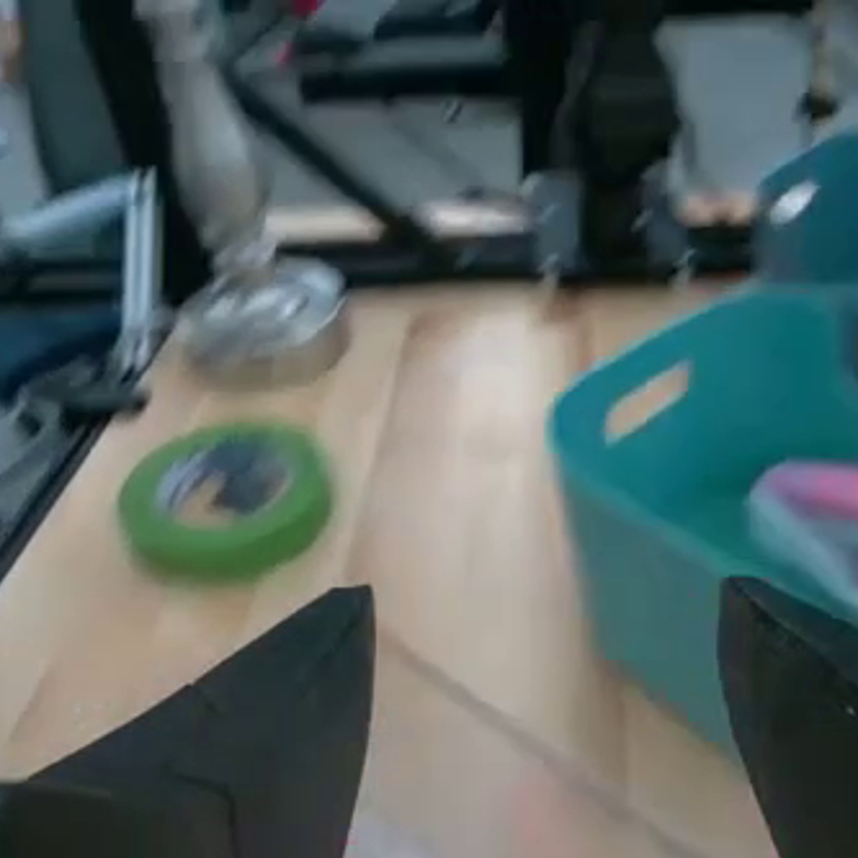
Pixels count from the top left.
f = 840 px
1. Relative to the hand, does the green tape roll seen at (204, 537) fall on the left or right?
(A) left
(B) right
(A)
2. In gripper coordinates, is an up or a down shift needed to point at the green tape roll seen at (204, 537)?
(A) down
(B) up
(A)
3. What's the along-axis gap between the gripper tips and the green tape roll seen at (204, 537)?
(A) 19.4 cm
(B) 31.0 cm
(B)
